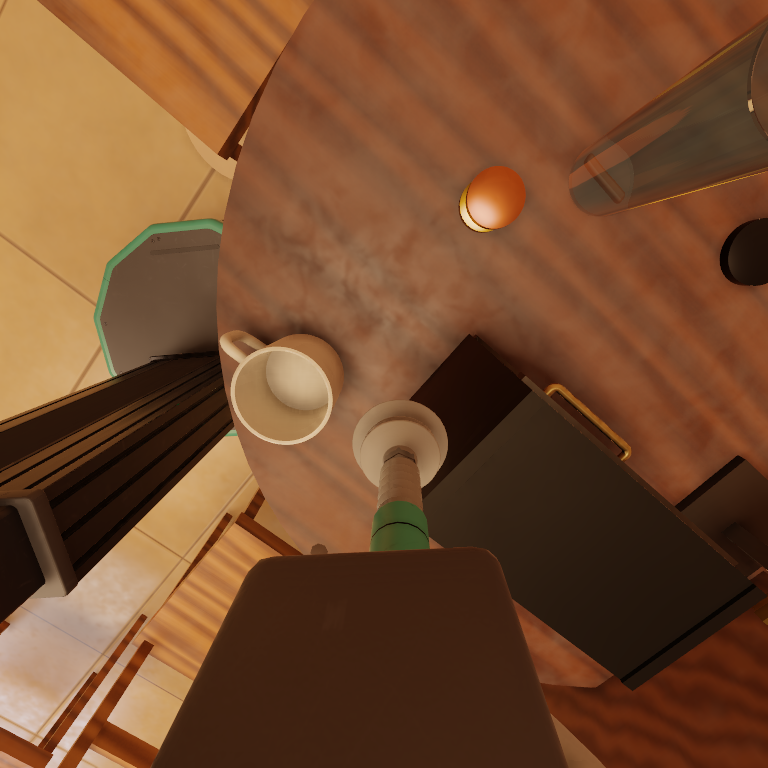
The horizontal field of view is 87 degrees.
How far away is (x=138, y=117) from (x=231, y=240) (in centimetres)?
98.6

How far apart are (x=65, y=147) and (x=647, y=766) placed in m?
1.76

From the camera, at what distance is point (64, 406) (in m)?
0.66

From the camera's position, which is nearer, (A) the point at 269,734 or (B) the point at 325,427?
(A) the point at 269,734

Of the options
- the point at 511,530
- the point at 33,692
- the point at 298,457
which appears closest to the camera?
the point at 511,530

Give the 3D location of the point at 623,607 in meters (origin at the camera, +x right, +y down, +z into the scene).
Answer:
(0.173, 0.161, 0.289)

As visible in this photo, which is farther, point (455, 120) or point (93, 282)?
point (93, 282)

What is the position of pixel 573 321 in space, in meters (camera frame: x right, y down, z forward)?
(0.208, -0.069, 0.440)

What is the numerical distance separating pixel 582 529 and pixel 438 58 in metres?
0.43

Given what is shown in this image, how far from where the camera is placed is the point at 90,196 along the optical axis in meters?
1.14

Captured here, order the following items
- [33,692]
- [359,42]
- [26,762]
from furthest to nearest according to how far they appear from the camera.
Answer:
1. [33,692]
2. [26,762]
3. [359,42]

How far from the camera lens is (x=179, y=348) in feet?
3.27

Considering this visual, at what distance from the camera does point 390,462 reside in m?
0.16

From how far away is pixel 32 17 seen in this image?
3.348ft

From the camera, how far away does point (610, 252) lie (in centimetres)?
41.9

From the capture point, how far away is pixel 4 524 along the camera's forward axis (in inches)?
13.89

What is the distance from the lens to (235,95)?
2.045 feet

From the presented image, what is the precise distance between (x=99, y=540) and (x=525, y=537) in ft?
1.49

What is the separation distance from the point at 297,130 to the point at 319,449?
1.154 feet

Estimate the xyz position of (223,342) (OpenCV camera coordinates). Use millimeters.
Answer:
(-157, -41, 390)

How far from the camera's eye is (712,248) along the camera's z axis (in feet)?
1.36

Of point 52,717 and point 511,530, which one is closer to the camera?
point 511,530

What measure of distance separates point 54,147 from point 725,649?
1773 millimetres
